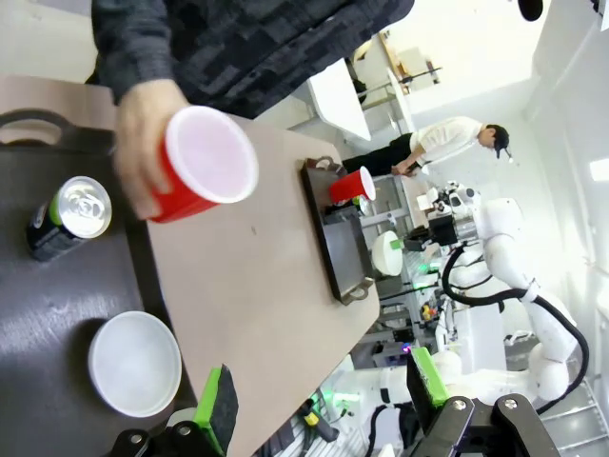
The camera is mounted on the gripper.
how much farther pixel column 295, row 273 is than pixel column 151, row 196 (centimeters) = 43
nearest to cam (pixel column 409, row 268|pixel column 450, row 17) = pixel column 409, row 268
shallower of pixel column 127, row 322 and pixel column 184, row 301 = pixel column 127, row 322
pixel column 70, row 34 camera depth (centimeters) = 116
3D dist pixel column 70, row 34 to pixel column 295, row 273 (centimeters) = 154
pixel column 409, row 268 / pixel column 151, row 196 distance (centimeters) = 244
